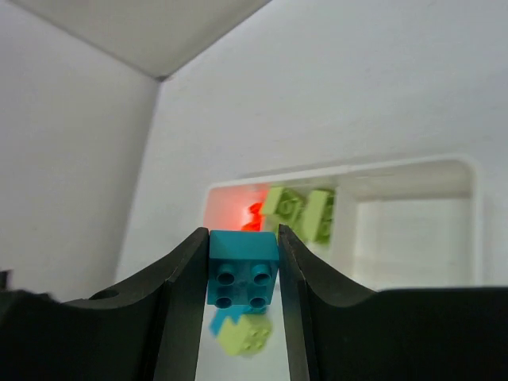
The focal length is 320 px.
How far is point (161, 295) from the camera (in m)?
0.074
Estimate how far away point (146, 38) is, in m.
0.694
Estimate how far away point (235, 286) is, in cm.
13.3
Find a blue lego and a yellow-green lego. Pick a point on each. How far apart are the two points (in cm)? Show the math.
Blue lego: pixel (244, 257), depth ≈ 12.6 cm
Yellow-green lego: pixel (246, 337), depth ≈ 31.9 cm
Gap across the image ≈ 12.2 cm
Depth gap = 31.9 - 12.6 = 19.3 cm
Distance = √(gap across the image² + depth gap²) = √(12.2² + 19.3²) = 22.8 cm
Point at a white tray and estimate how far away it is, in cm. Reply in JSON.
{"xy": [408, 214], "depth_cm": 25.9}
